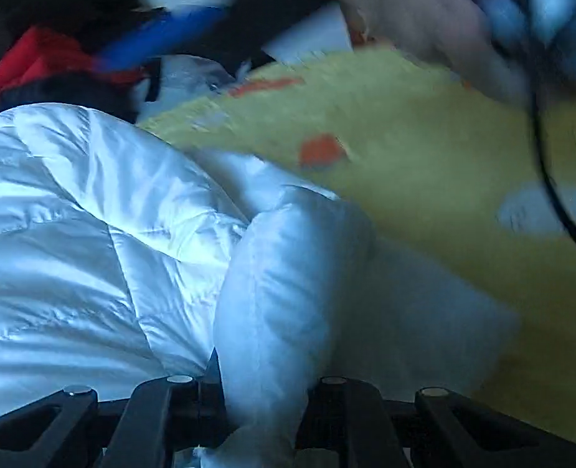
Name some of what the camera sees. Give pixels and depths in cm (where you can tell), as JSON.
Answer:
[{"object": "white puffer jacket", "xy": [24, 256]}, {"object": "yellow flowered bedspread", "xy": [478, 219], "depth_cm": 27.7}, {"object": "black cable", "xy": [571, 231]}]

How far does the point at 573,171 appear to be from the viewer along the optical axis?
0.29 meters

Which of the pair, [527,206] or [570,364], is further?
[527,206]

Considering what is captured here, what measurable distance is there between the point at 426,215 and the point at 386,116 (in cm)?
21.6

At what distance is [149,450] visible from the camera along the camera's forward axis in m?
0.07

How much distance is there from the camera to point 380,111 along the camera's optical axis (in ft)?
1.62

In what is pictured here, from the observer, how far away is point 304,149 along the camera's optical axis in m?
0.45

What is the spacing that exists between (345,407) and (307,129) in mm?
442

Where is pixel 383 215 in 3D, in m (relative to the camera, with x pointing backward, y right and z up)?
(-0.310, 0.065, 0.012)

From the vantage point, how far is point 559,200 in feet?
0.89

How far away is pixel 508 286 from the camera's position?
0.22 meters

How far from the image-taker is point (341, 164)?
0.40m

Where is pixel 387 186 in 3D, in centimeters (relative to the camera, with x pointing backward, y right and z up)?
(-34.3, 7.5, 3.5)

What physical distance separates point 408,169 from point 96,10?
5.385 ft

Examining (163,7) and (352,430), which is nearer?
(352,430)

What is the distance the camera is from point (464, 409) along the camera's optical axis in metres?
0.09

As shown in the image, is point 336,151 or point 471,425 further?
point 336,151

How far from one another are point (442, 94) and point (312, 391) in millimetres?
471
